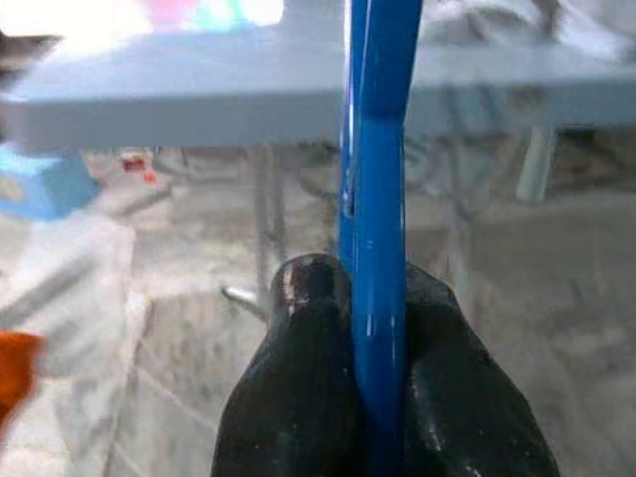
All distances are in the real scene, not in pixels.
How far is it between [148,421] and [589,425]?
2.669ft

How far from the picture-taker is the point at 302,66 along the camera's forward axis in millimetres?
449

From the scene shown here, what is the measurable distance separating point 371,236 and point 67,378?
1157mm

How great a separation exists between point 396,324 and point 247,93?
360 millimetres

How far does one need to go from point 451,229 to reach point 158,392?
25.25 inches

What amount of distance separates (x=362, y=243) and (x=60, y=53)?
1.670 ft

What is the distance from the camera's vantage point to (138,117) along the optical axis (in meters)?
0.40

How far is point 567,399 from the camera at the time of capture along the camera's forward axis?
3.317 ft

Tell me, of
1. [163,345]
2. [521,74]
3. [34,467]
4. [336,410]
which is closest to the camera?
[336,410]

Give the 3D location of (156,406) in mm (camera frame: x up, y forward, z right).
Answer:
(-321, 1012, -307)

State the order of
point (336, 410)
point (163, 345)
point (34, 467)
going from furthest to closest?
point (163, 345) > point (34, 467) > point (336, 410)

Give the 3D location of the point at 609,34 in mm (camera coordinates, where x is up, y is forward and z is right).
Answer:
(176, 460, 251)

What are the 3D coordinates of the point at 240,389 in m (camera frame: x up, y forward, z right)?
(-0.018, 0.064, -0.009)

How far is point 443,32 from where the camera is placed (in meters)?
0.51

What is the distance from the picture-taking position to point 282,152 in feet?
2.87

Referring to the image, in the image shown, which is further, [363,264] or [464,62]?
[464,62]

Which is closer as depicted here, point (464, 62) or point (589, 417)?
point (464, 62)

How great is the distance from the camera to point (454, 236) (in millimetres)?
943

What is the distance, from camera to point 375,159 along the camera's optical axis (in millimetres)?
74

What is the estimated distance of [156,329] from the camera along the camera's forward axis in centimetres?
117.9

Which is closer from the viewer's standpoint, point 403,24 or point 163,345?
point 403,24

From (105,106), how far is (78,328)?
927 mm

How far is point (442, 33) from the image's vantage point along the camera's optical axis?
1.670 feet
